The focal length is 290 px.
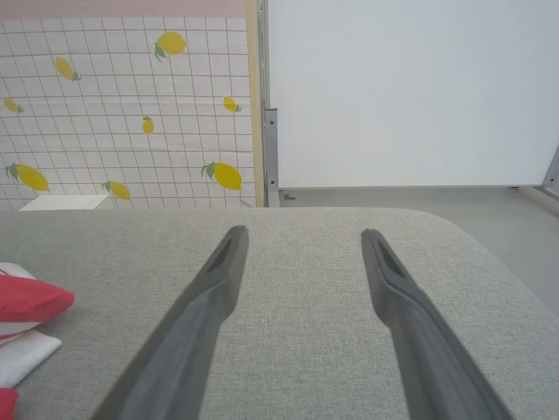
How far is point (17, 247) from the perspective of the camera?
12.17 inches

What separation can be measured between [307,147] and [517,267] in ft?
2.566

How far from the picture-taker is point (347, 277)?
10.53 inches

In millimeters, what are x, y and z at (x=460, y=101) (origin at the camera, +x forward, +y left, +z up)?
(979, -644, 387)

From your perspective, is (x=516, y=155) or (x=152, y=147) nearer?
(x=152, y=147)

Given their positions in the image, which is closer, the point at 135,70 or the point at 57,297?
the point at 57,297

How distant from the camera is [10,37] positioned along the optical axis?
2.299ft

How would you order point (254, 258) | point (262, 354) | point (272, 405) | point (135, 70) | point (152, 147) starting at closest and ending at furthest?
1. point (272, 405)
2. point (262, 354)
3. point (254, 258)
4. point (135, 70)
5. point (152, 147)

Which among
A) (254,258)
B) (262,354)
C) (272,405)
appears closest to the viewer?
(272,405)

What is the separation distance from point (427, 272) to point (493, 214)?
1076 millimetres

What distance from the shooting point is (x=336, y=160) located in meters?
1.085

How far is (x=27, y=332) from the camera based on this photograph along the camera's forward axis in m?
0.211

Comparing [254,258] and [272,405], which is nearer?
[272,405]

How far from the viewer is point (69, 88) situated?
0.768 meters

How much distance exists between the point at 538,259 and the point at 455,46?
29.02 inches

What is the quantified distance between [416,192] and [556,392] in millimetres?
1157

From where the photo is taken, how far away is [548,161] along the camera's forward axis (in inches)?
43.12

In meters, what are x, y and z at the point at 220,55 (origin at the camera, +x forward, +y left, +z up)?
(0.734, 0.150, 0.394)

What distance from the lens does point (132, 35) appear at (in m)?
0.710

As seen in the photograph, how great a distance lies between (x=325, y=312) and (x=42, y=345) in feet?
0.670

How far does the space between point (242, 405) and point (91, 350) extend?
0.114 meters

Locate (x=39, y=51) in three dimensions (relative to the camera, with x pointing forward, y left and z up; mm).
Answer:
(720, 608, 402)

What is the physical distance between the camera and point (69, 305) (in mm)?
218
